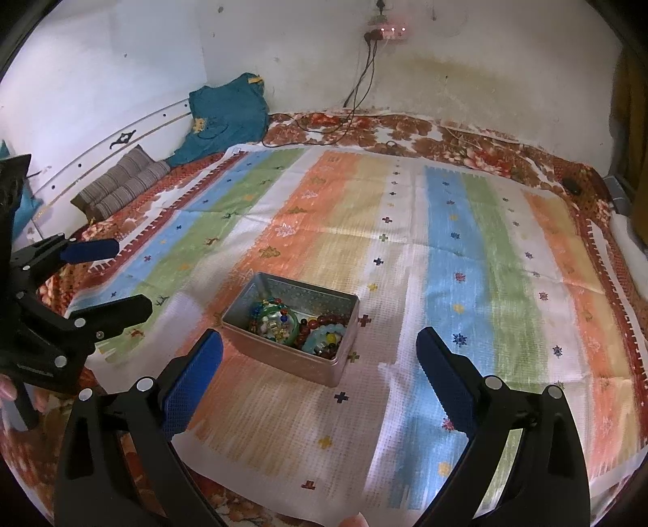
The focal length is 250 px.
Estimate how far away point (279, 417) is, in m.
0.238
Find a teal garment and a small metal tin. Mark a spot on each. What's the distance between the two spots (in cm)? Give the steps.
Teal garment: pixel (230, 114), depth ≈ 91.2 cm
Small metal tin: pixel (314, 300), depth ≈ 32.0 cm
Difference across the image ≈ 82.6 cm
Depth difference = 91.2 - 32.0 = 59.2 cm
Total distance = √(difference across the image² + depth difference²) = √(82.6² + 59.2²) = 101.6 cm
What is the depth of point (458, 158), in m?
0.710
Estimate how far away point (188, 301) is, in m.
0.362
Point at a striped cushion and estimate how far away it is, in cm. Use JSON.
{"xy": [136, 159], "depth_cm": 72.9}
